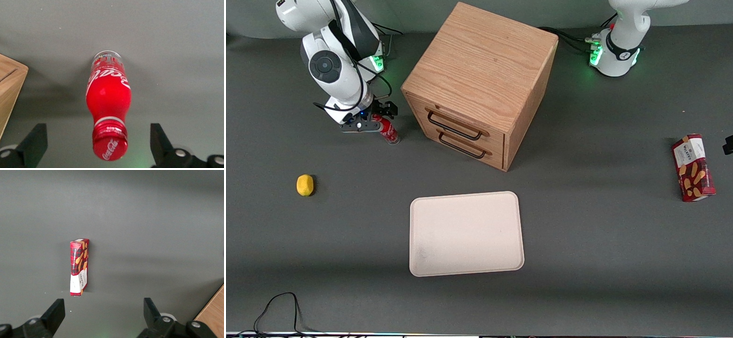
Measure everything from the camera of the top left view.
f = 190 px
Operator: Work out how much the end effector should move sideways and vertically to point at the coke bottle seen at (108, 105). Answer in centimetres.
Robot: 1.0 right, 1.2 up
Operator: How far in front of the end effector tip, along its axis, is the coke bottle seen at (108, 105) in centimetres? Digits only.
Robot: 2.0
